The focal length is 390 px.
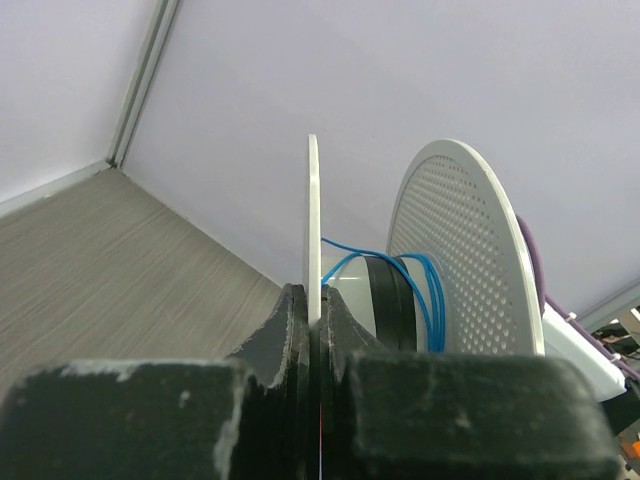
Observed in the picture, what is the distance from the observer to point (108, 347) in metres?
0.596

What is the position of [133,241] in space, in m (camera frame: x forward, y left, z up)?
(0.760, 0.365, 0.001)

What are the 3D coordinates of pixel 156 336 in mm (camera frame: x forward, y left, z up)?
(653, 275, -158)

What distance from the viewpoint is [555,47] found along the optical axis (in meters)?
0.607

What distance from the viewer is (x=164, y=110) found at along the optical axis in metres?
0.825

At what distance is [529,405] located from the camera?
3.2 centimetres

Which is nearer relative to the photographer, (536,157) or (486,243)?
(486,243)

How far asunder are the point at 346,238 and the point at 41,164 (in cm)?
60.1

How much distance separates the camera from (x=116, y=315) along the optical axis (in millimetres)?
639

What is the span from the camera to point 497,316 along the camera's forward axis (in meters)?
0.126

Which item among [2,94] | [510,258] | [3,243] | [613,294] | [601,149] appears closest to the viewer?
[510,258]

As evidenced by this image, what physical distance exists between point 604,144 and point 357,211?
1.467 ft

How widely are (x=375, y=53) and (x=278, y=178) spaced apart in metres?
0.309

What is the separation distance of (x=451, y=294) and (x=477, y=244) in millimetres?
28

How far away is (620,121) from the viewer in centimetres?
63.2

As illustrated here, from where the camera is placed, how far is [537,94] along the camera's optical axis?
64.3 cm

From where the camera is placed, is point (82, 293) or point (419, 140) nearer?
point (82, 293)
